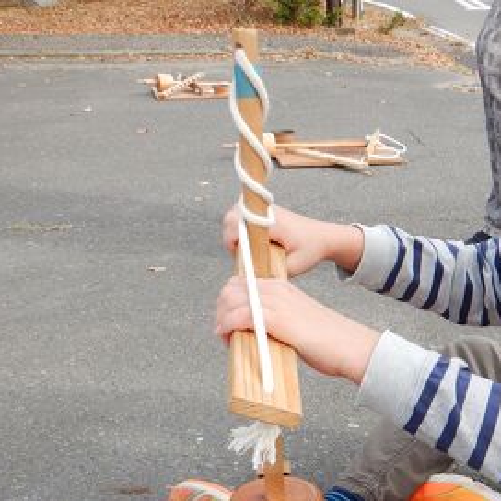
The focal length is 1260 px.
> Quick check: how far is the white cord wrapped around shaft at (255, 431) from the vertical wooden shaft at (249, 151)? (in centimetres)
Roughly 24.7 centimetres in a straight line.
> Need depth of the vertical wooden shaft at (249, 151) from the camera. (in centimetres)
Looks like 109.8 centimetres.
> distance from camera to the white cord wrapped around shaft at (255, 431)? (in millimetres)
Somewhere near 1056 millimetres.
